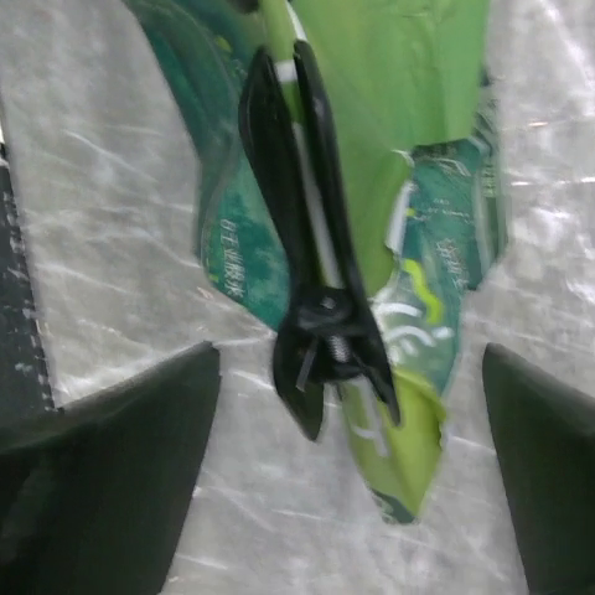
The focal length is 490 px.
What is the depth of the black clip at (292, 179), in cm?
8.6
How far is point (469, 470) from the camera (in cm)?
30.1
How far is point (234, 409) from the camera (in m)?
0.29
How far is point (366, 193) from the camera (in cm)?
12.1
